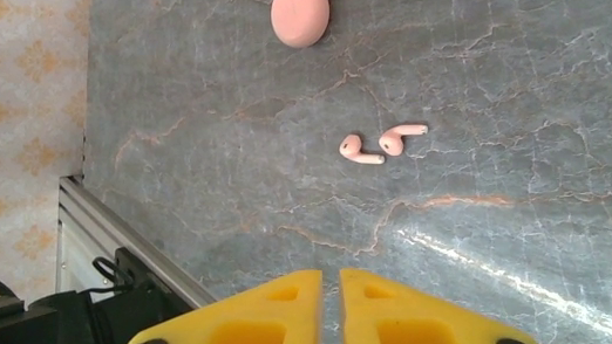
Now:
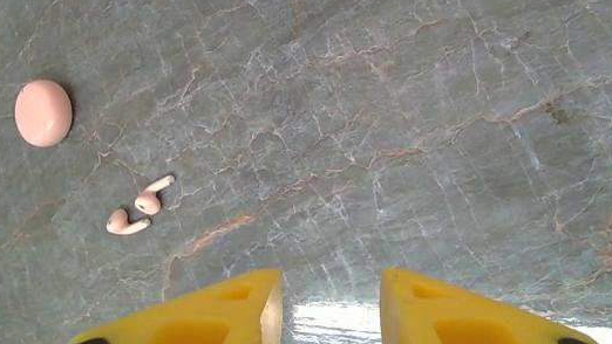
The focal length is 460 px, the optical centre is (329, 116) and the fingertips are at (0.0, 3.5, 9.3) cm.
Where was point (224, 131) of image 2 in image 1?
[509, 105]
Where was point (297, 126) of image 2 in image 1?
out of view
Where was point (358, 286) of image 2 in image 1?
out of view
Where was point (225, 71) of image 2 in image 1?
[536, 40]
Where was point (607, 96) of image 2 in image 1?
out of view
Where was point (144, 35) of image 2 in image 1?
out of view
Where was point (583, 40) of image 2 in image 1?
out of view
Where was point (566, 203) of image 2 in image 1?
out of view
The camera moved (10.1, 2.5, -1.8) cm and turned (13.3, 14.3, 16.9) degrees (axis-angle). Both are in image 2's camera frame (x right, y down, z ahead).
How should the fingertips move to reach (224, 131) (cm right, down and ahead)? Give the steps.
Same point in image 1: (509, 105)
Lens distortion: small
Corrected for the turn = (509, 105) rotated by (-13.3, -14.3, -16.9) degrees = (393, 176)
Parallax in x = 393 - 224 = 169 px
Pixels from centre = 393 - 329 = 64 px
Depth = (focal length × move right - pixels from centre × move ahead) / parallax = (460 × 10.1 - 64 × (-1.8)) / 169 = (4646 - (-115.2)) / 169 = 4761.2 / 169 = 28.2 cm
Right of the camera = (x - centre x) × depth / focal length = (224 - 329) × 28.2 / 460 = -6.4 cm
Down from the camera = (y - centre y) × depth / focal length = (131 - 116) × 28.2 / 460 = 0.9 cm
Offset = (right, down, depth) - fingertips = (-6.4, 0.9, 28.2) - (0.0, 3.5, 9.3) = (-6.4, -2.6, 18.9) cm
Between the fingers? no
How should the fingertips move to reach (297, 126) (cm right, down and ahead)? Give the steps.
Same point in image 1: out of view, so can't triangulate
Depth by eye ≈ 25.8 cm
Right of the camera = (x - centre x) × depth / focal length = (297 - 329) × 25.8 / 460 = -1.8 cm
Down from the camera = (y - centre y) × depth / focal length = (126 - 116) × 25.8 / 460 = 0.6 cm
Offset = (right, down, depth) - fingertips = (-1.8, 0.6, 25.8) - (0.0, 3.5, 9.3) = (-1.8, -2.9, 16.5) cm
Between the fingers? no
